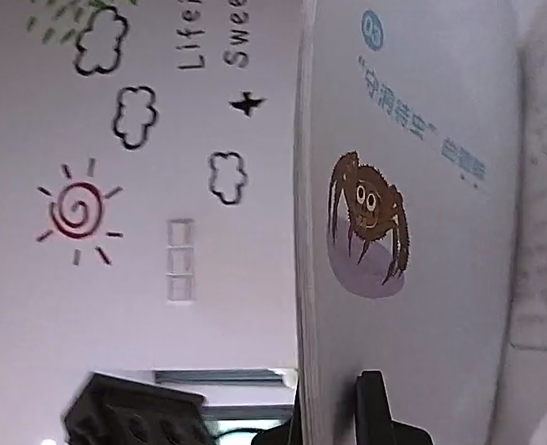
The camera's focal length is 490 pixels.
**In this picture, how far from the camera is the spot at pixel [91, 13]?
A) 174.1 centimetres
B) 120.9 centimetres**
A

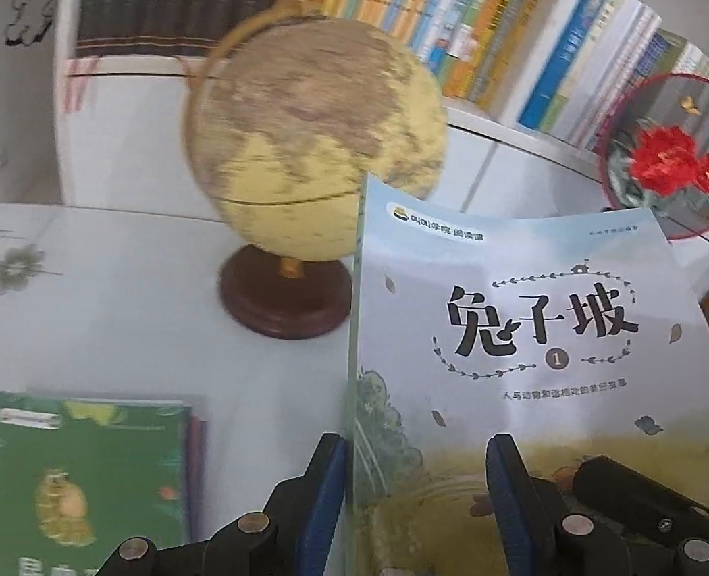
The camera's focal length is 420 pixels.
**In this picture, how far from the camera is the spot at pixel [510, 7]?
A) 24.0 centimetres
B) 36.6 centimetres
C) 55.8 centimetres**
B

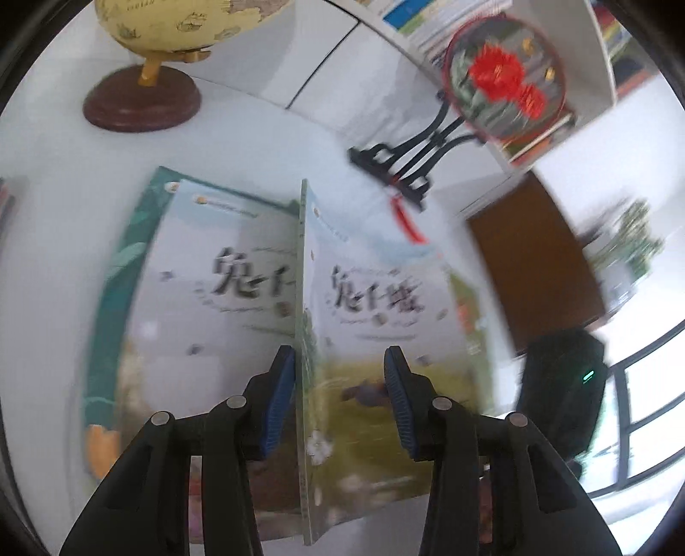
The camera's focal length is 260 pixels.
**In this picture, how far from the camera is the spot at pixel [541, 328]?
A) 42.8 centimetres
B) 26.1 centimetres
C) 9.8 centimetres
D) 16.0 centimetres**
A

